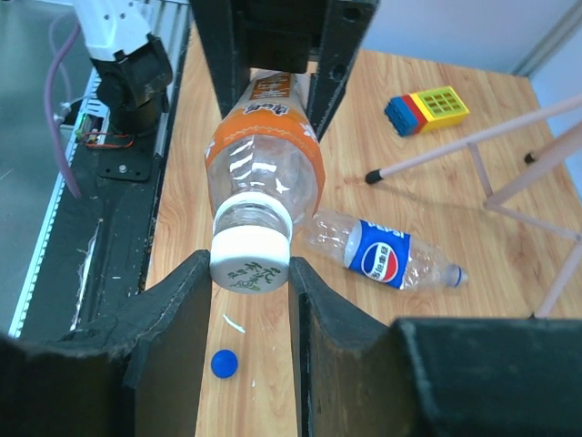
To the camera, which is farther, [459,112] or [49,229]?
[459,112]

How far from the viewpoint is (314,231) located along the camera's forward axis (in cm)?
51.0

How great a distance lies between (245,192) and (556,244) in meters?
0.67

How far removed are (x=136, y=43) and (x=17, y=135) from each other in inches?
9.36

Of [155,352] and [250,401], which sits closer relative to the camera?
[155,352]

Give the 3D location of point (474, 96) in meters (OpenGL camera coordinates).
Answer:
(0.360, 0.242, -0.790)

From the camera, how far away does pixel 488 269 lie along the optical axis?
1.960 feet

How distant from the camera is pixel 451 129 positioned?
726 millimetres

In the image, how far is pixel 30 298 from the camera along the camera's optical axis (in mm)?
424

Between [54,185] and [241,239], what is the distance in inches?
18.44

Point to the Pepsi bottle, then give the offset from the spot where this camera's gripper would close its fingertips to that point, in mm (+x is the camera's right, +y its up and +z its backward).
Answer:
[380,254], offset (132, -30, -369)

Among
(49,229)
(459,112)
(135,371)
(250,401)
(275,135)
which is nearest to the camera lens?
(135,371)

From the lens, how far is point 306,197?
17.0cm

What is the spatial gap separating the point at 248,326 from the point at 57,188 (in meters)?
0.31

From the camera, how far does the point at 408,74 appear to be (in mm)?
776

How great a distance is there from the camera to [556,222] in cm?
67.6

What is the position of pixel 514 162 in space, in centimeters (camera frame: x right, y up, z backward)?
(39.8, 10.0, -72.2)

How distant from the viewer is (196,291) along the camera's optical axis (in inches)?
4.66

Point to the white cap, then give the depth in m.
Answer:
[250,259], 0.135 m
